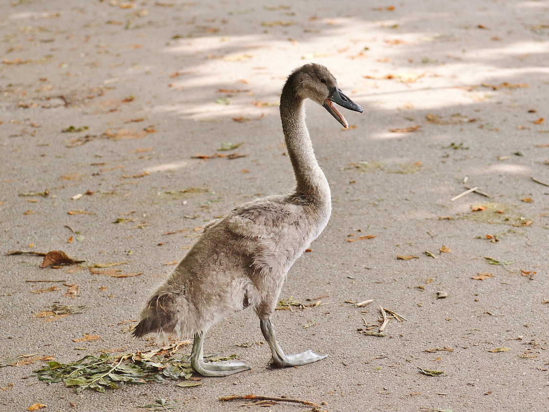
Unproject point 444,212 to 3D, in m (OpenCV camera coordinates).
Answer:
(1.62, 0.06, 11.68)

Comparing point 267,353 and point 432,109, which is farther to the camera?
point 432,109

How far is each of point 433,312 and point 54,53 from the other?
15.7m

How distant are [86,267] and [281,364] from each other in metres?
3.25

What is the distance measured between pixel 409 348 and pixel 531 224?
11.5 feet

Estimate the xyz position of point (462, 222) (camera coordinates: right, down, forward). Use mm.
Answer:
(1725, 155, 11232)

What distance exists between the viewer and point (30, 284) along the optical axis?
9893mm

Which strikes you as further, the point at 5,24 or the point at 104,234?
the point at 5,24

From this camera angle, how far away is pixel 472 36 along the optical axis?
72.9 ft

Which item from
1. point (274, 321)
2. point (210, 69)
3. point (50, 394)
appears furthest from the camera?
point (210, 69)

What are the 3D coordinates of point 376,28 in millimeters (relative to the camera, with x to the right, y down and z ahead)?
(1972, -3447, 23794)

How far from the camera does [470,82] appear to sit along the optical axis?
18.2 m

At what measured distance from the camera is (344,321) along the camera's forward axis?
8624mm

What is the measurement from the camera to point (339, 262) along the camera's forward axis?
10257 millimetres

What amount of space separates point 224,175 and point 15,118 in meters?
5.18

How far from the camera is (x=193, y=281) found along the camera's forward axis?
7.15m

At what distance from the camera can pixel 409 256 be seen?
404 inches

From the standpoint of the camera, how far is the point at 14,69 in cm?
2165

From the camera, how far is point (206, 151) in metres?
15.0

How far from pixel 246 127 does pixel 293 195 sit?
8191 mm

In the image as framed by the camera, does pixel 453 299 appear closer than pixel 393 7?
Yes

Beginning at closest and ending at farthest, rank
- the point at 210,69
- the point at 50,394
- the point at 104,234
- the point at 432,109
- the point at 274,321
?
the point at 50,394, the point at 274,321, the point at 104,234, the point at 432,109, the point at 210,69

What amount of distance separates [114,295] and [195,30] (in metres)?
16.0
